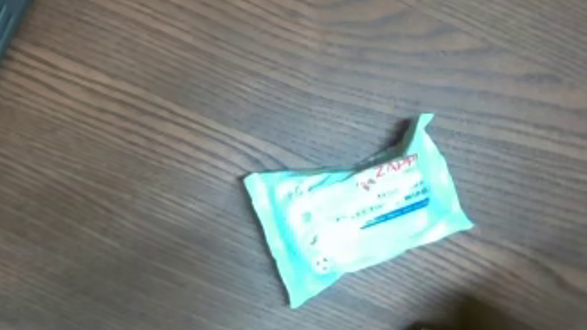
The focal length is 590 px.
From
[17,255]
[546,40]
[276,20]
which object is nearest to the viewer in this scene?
[17,255]

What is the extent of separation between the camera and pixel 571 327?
0.404 m

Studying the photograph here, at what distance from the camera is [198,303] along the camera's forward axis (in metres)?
0.364

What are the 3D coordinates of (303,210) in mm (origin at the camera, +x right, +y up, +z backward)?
(5, -27, -351)

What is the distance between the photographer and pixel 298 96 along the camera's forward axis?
1.258ft

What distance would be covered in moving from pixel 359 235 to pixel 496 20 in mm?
180

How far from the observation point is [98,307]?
0.354 m

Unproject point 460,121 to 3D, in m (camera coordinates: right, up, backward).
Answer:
(0.111, 0.029, -0.400)

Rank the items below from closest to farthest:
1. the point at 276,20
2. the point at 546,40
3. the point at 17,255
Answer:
the point at 17,255 → the point at 276,20 → the point at 546,40

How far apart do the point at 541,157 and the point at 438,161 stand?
0.269ft

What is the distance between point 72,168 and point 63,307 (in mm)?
86

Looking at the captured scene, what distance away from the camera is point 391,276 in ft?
1.266

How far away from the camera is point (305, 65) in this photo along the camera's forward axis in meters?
0.385

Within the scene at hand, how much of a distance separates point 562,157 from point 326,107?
6.56 inches

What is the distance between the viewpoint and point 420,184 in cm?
35.9

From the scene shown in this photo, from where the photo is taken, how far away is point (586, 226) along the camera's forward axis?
0.410 metres

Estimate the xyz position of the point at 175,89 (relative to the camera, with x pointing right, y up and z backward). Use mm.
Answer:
(-76, 48, -371)

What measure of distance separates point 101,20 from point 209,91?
82 millimetres

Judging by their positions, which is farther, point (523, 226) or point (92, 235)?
point (523, 226)

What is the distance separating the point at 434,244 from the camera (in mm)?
392

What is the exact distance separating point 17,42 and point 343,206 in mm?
227

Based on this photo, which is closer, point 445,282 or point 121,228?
point 121,228

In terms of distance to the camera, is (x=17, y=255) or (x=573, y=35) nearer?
(x=17, y=255)
